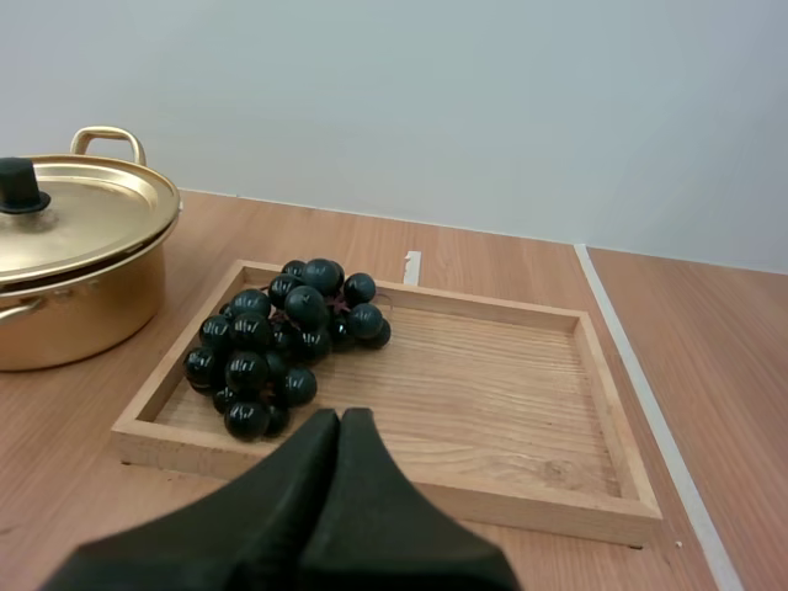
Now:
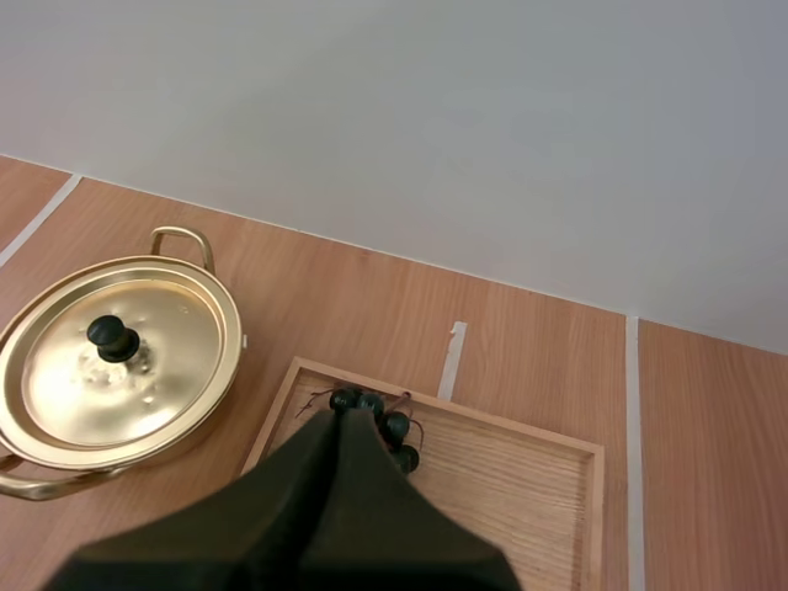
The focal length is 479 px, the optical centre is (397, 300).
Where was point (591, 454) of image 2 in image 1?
[577, 321]
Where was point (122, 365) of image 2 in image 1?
[25, 215]
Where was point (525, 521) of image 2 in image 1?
[523, 385]
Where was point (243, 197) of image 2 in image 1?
[178, 160]
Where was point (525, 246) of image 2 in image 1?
[467, 172]
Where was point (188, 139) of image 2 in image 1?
[125, 90]
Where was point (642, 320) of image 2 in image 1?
[589, 247]
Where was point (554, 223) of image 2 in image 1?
[491, 136]
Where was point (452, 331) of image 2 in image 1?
[407, 257]
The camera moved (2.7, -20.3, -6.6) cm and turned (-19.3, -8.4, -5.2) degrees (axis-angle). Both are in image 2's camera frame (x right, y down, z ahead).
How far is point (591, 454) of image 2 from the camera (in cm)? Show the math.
Match in image 1: (577, 321)
Lens distortion: small
Corrected for the turn = (577, 321) rotated by (19.3, 8.4, 5.2) degrees = (677, 173)
Disparity in y = 173 − 454 = -281 px
Pixels from centre = 173 − 300 = -127 px
Depth = (focal length × move down − pixels from centre × move ahead) ÷ disparity = (479 × (-20.3) − (-127) × (-6.6)) ÷ (-281) = (-9723.7 − 838.2) ÷ (-281) = -10561.9 ÷ (-281) = 37.6 cm
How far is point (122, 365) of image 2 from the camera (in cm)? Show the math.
Match in image 1: (25, 215)
Lens distortion: small
Corrected for the turn = (25, 215) rotated by (19.3, 8.4, 5.2) degrees = (104, 16)
Disparity in y = 16 − 365 = -349 px
Pixels from centre = 16 − 300 = -284 px
Depth = (focal length × move down − pixels from centre × move ahead) ÷ disparity = (479 × (-20.3) − (-284) × (-6.6)) ÷ (-349) = (-9723.7 − 1874.4) ÷ (-349) = -11598.1 ÷ (-349) = 33.2 cm
